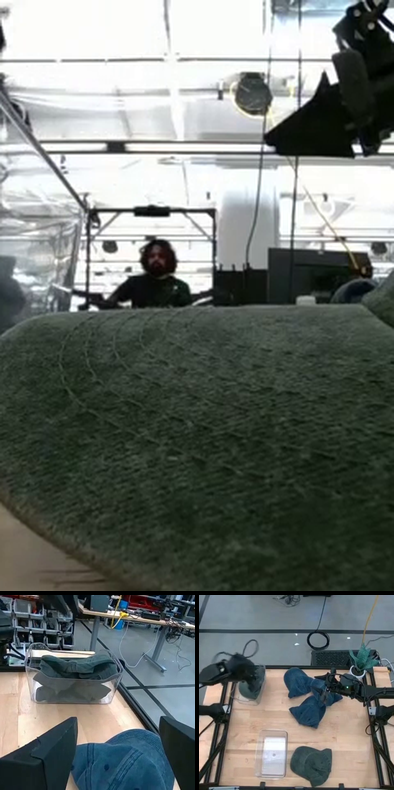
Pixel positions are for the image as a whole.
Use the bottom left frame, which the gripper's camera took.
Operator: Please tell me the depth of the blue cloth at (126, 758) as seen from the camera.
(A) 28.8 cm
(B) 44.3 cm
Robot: A
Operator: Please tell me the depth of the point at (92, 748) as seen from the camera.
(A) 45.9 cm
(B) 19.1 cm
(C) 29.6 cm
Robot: C
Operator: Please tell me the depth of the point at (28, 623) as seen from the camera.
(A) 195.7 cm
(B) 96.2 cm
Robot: A
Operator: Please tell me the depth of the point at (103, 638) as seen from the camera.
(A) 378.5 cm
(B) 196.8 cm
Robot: A
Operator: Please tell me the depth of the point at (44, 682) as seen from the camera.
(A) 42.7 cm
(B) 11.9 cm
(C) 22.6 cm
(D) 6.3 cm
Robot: A
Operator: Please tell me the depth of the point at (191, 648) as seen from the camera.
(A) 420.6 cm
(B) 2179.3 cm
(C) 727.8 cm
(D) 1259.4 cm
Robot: A
